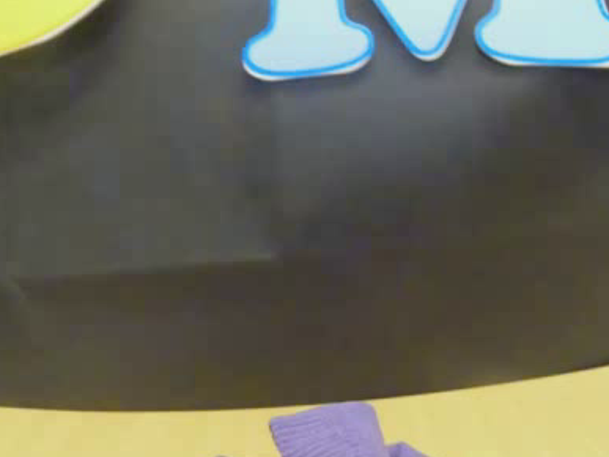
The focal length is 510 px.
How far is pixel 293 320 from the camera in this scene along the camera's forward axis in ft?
1.682

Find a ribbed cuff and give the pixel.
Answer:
[337, 451]

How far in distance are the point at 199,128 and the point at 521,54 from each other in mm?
325

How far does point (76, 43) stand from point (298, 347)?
45.6 cm

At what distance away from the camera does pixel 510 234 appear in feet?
1.562

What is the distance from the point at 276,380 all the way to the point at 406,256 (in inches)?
8.37

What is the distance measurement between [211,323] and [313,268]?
13.0cm

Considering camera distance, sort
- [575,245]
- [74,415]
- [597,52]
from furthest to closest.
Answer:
1. [74,415]
2. [575,245]
3. [597,52]

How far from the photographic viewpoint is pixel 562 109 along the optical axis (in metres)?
0.441

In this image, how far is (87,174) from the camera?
505 mm

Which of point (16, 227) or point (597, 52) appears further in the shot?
point (16, 227)

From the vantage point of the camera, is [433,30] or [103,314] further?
[103,314]

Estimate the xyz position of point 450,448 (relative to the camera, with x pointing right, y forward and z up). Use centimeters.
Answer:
(13.3, 41.4, -23.3)

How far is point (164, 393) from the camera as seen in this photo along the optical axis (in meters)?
0.542

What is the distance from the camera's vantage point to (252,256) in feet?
1.636

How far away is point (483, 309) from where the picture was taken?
0.498 metres

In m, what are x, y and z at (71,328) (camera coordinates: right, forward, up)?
(-0.274, 0.530, -0.124)

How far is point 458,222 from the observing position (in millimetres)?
477
